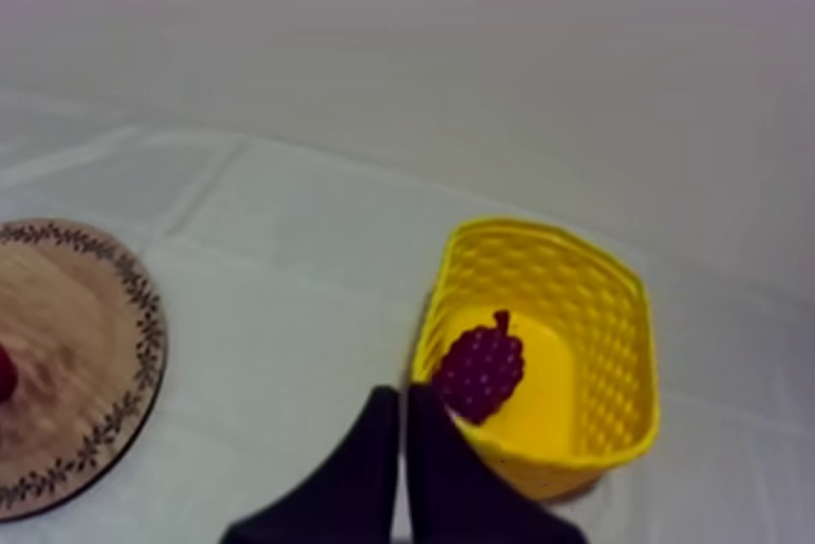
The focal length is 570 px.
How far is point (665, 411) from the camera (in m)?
0.495
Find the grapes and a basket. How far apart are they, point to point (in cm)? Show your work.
Grapes: pixel (480, 369), depth: about 42.4 cm
Basket: pixel (538, 232), depth: about 47.0 cm
Gap across the image: about 12.1 cm
Depth gap = 47.0 - 42.4 = 4.6 cm
Straight-line distance = sqrt(gap across the image^2 + depth gap^2) = sqrt(12.1^2 + 4.6^2) = 12.9 cm
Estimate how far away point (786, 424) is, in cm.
51.6
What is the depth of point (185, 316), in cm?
44.7
